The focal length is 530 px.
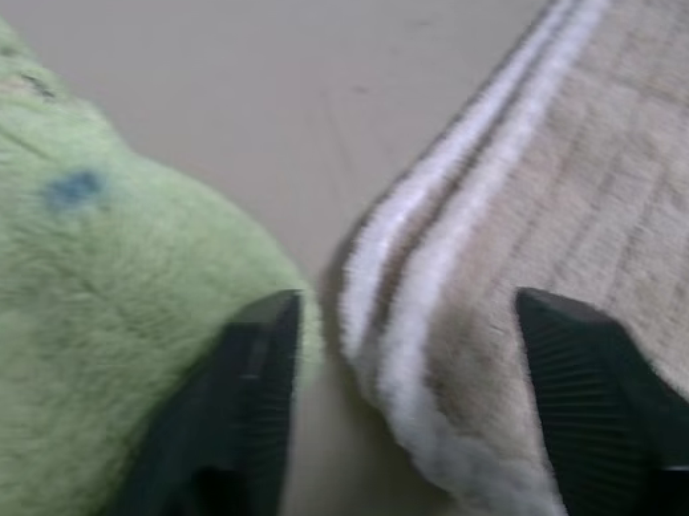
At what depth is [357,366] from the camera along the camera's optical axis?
4.54 inches

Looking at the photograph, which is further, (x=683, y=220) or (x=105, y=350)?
(x=683, y=220)

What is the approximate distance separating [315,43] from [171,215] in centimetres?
11.3

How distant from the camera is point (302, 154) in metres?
0.157

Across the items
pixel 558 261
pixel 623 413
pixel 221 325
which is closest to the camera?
pixel 623 413

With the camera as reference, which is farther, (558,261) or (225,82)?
(225,82)

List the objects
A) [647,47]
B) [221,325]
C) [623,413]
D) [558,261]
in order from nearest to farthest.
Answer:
[623,413] → [221,325] → [558,261] → [647,47]

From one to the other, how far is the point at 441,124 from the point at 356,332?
0.074 metres

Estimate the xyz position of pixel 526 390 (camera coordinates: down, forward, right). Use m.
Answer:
(0.029, 0.111, 0.039)

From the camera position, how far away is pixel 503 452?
10.4cm

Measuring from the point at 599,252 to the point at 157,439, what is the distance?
0.112 m

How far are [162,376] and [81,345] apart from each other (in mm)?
13

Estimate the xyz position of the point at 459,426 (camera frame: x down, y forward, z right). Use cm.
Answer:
(3.5, 10.7, 2.4)

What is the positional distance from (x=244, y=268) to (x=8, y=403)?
0.043 m

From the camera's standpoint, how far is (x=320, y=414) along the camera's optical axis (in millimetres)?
111

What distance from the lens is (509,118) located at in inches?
6.11

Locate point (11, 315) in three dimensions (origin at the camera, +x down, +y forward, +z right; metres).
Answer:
(0.009, 0.083, -0.052)

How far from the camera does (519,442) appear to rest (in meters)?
0.105

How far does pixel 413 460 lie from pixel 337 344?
30 millimetres

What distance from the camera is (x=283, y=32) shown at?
18.8 cm

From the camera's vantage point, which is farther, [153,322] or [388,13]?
[388,13]

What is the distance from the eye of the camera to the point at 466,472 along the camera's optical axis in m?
0.103

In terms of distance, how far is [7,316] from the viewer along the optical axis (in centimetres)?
8.3
